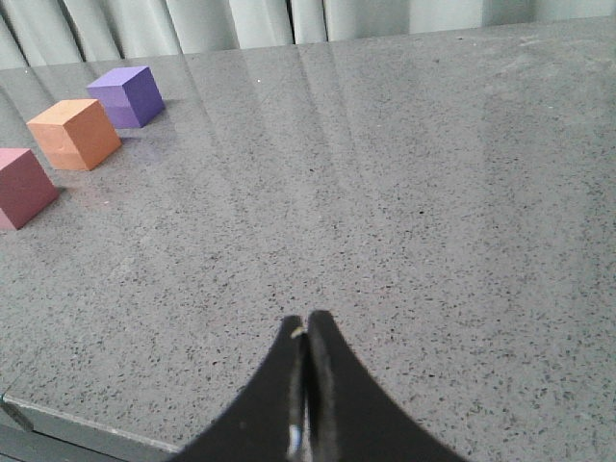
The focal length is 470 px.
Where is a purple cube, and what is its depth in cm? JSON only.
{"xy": [127, 90], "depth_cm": 60.9}
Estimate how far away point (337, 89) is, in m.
0.587
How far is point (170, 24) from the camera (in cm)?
82.4
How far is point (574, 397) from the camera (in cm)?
22.6
